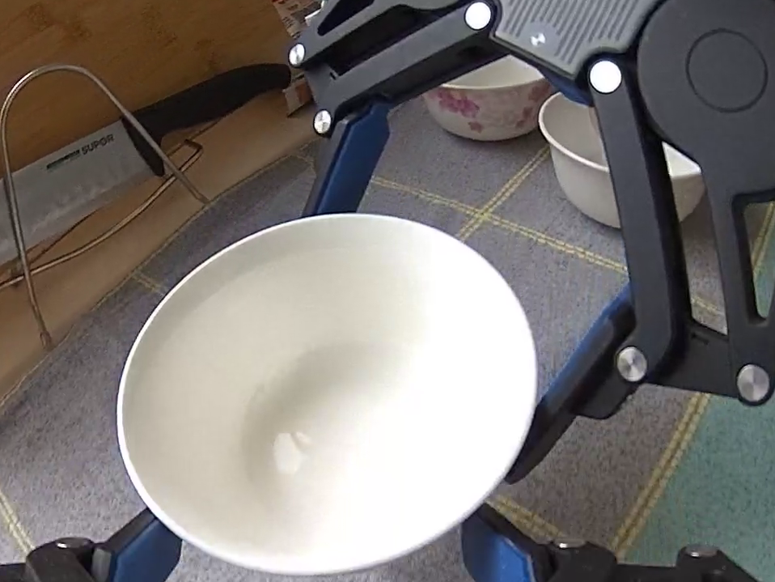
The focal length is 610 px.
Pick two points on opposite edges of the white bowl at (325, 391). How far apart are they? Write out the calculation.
Actual span ≈ 10.5 cm
Edges: (121, 455), (531, 335)
Span in pixels = √((531 − 121)² + (455 − 335)²) = 427 px
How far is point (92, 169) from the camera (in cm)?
34.0
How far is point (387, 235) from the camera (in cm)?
17.6
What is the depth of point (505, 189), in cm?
35.0
